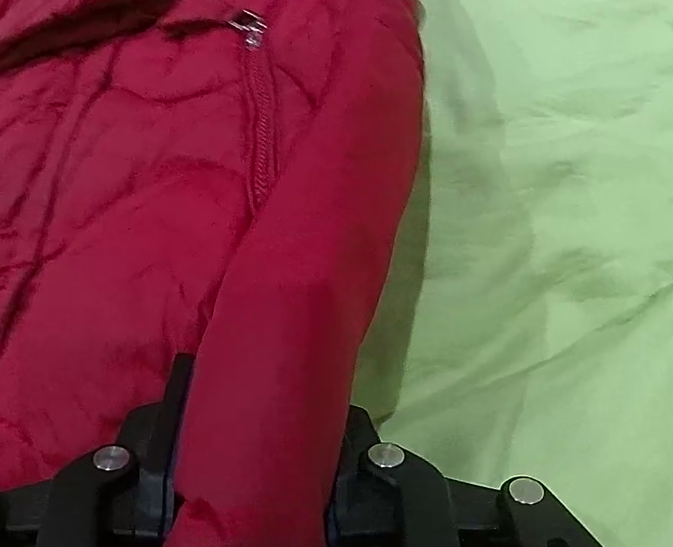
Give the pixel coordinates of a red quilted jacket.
(111, 195)
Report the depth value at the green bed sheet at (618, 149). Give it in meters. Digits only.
0.158
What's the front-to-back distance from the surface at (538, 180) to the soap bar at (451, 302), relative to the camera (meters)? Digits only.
Soap bar not visible.
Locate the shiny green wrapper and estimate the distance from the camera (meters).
No shiny green wrapper in this image.
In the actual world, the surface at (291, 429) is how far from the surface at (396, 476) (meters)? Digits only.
0.020
